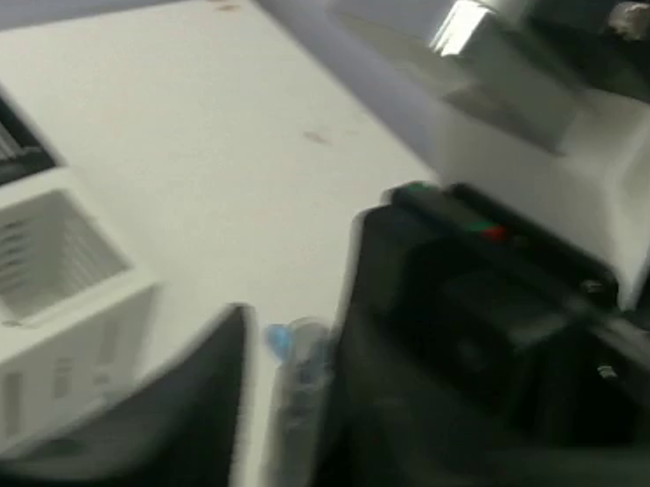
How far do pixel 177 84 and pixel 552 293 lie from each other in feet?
2.175

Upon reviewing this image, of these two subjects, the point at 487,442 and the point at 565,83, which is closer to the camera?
the point at 487,442

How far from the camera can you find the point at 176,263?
58.2cm

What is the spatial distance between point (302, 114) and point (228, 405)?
67.6 cm

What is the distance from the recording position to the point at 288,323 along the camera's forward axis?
1.916ft

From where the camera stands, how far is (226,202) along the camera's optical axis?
0.648 metres

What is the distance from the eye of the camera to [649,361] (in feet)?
0.384

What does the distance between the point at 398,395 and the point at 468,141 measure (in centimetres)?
7.1

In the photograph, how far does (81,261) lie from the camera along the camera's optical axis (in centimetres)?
43.6

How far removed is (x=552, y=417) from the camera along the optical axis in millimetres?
125

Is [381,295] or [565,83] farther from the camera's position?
[381,295]

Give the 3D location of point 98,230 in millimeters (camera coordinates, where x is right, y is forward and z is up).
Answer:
(-137, 416, 8)

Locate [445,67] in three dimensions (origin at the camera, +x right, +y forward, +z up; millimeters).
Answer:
(20, 111, 29)

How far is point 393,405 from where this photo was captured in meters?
0.092

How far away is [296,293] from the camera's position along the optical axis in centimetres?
60.7

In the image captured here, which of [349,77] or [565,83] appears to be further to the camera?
[349,77]

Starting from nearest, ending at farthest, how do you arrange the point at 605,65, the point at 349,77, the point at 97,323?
the point at 605,65, the point at 97,323, the point at 349,77

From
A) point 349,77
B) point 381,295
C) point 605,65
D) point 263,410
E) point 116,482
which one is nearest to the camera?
point 116,482

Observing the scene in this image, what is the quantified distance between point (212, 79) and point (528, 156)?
26.21 inches

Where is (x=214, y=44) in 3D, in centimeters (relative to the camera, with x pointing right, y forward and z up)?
(-12.9, 80.1, 23.3)

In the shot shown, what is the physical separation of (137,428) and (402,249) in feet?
0.236

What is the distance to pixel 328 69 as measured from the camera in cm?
87.8

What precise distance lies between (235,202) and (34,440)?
0.287m
